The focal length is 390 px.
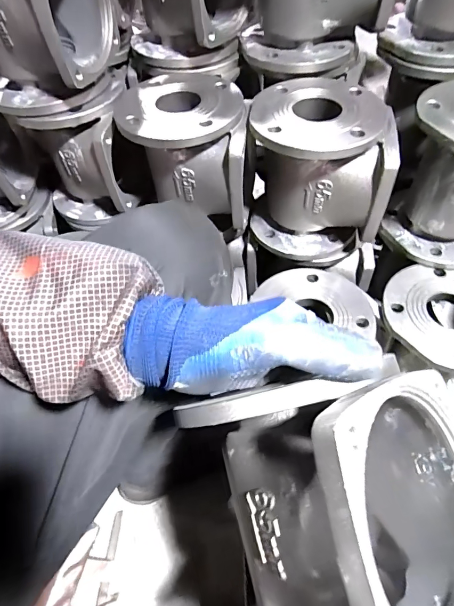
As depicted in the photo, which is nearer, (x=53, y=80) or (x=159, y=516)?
(x=53, y=80)

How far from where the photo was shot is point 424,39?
553 millimetres

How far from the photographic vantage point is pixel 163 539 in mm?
578

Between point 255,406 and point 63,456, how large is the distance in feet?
0.490

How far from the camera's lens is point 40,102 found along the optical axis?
1.756ft

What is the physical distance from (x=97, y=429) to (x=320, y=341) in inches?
7.30

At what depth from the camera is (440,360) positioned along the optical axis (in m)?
0.515

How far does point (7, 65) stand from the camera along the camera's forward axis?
0.514 metres

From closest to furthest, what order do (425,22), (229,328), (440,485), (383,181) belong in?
(229,328), (440,485), (383,181), (425,22)

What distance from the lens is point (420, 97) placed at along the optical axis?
50.7 centimetres

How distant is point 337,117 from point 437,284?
281mm

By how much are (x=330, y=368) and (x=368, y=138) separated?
0.355 metres

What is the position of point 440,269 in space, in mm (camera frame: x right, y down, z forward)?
(327, -52, 592)

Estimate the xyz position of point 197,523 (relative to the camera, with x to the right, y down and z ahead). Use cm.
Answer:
(-4.5, 33.8, 59.4)

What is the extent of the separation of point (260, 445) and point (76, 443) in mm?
135

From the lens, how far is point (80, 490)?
30.4 centimetres

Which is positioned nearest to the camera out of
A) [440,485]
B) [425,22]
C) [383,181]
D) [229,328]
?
[229,328]

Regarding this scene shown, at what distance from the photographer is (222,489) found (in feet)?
1.955

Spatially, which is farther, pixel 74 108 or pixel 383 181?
pixel 74 108

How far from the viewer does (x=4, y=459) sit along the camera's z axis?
0.269 meters

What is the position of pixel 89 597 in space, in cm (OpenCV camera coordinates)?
(-18.2, 39.0, 51.3)

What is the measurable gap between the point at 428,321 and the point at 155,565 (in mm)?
522

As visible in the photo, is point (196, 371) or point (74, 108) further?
point (74, 108)
